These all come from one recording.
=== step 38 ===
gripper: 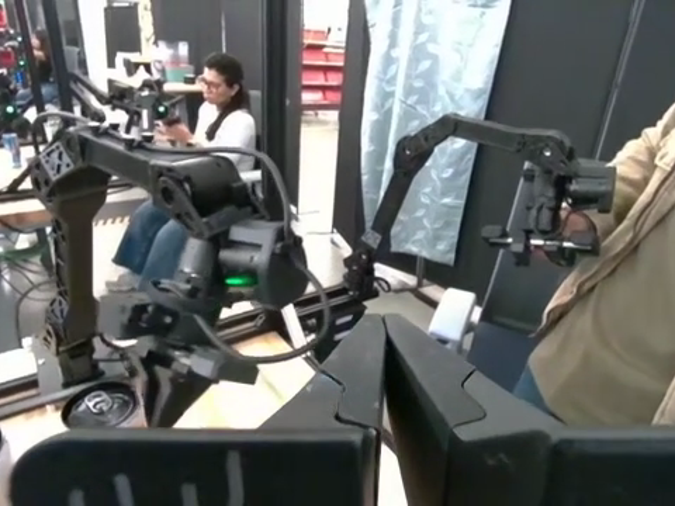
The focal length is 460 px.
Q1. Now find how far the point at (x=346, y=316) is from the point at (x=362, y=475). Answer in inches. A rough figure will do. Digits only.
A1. 41

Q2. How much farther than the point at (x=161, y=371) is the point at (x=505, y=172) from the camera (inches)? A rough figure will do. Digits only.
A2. 69

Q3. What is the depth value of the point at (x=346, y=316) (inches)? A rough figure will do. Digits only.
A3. 42

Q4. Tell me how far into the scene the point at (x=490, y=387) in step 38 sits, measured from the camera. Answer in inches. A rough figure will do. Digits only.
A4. 3

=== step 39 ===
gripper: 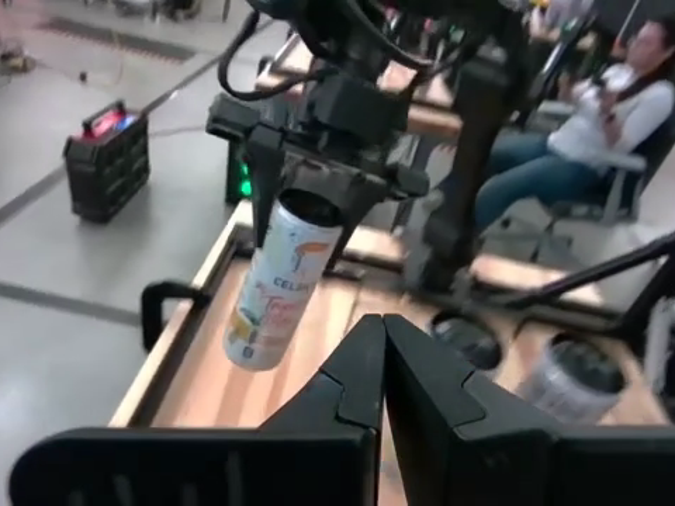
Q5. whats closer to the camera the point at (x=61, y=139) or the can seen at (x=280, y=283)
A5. can seen at (x=280, y=283)

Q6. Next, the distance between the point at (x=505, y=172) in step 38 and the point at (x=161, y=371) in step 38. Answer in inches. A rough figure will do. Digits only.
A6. 81

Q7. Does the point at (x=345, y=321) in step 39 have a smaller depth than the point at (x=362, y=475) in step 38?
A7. nope

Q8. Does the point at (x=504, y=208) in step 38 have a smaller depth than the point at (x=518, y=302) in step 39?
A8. nope

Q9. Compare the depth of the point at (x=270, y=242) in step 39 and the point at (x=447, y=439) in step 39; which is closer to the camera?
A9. point at (x=447, y=439) in step 39

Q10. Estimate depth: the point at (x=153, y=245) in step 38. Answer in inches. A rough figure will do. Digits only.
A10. 87

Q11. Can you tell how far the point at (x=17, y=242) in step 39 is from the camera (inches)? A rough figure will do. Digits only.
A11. 77

